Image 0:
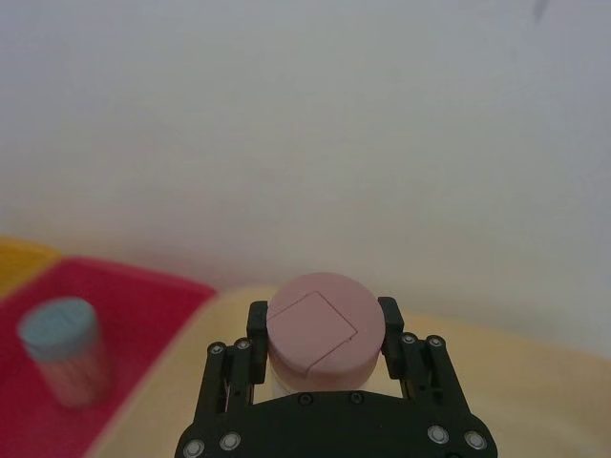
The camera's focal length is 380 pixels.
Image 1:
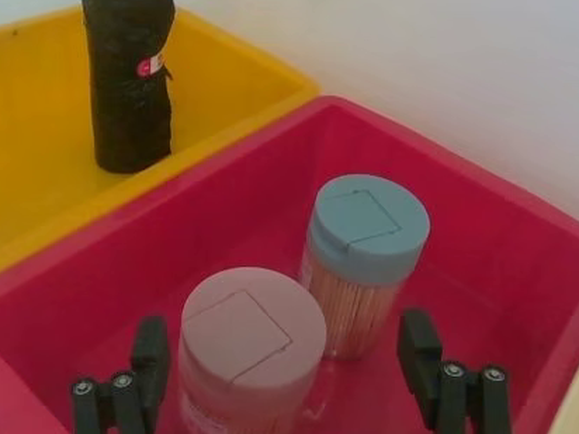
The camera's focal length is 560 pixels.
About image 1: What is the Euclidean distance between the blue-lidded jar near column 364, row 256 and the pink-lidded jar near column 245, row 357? 71 millimeters
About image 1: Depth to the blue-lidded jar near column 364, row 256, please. 226 millimeters
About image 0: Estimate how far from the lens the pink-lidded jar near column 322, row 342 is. 143 millimeters
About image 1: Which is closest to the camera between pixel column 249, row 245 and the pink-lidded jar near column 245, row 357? the pink-lidded jar near column 245, row 357
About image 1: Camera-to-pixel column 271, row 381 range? 175 millimeters
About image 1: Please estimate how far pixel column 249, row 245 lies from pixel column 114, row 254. 101 millimeters
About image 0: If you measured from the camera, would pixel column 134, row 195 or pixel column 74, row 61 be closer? pixel column 74, row 61
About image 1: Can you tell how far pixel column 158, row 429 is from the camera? 239 millimeters
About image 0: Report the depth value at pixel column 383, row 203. 347 millimeters
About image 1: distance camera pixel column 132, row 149 343 millimeters
